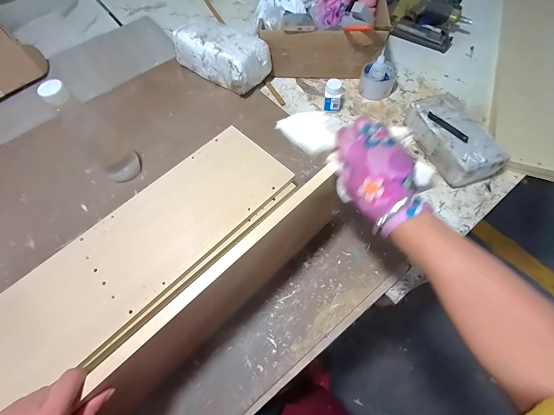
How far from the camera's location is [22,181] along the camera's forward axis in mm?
607

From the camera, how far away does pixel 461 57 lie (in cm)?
79.3

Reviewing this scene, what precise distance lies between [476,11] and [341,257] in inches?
37.96

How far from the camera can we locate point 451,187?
1.935 feet

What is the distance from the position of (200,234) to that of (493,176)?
62.4cm

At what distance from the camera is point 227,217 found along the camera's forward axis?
1.682 ft

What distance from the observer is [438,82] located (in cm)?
75.0

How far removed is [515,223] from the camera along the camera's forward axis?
58.70 inches

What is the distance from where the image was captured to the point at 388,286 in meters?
0.487

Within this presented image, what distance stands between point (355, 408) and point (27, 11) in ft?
6.367

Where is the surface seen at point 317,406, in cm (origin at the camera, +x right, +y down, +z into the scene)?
(7.9, 39.3, 54.8)

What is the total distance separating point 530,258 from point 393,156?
158.1cm

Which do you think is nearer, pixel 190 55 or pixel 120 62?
pixel 190 55

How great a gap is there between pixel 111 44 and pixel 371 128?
39.30 inches

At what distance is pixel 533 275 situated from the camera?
1.351m

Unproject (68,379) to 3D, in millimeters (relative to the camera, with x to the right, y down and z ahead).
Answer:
(-196, 161, 260)

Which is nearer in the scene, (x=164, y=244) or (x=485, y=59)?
(x=164, y=244)

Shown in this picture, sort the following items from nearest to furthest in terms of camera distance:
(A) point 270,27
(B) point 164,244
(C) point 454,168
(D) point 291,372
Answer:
(D) point 291,372 → (B) point 164,244 → (C) point 454,168 → (A) point 270,27

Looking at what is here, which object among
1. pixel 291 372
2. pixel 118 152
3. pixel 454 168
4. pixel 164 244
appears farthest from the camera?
pixel 118 152

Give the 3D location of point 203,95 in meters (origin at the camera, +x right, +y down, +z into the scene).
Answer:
(-0.196, -0.301, 0.742)

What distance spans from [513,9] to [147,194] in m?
1.234

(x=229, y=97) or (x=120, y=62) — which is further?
(x=120, y=62)

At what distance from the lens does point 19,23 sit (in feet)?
3.297
